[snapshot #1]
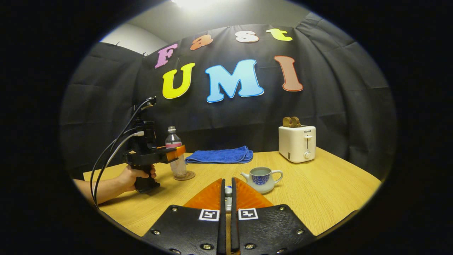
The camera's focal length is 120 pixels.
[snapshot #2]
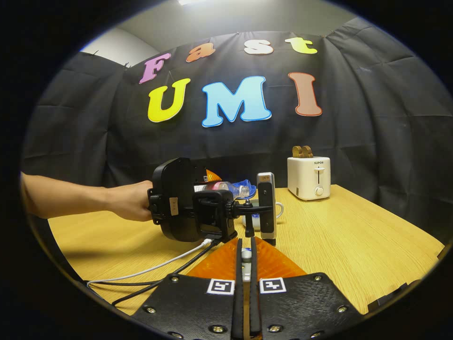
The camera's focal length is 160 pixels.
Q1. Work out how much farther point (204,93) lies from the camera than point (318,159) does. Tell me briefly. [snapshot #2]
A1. Something like 11.4 inches.

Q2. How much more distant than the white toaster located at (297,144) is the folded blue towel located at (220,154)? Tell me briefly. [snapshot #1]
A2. Estimated 8.1 inches.

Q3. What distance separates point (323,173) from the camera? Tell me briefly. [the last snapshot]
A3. 16.7 inches or so.

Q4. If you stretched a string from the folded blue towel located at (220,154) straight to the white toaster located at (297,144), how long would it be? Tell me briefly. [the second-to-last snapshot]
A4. Somewhere around 14.8 inches.

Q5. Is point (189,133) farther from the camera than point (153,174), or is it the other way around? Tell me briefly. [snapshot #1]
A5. Point (189,133), by depth.

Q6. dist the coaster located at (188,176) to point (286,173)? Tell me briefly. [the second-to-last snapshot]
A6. Close to 14.1 inches.

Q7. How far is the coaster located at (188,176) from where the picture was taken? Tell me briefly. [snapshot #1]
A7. 14.8 inches.

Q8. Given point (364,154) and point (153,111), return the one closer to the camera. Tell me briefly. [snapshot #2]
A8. Point (364,154) is nearer.

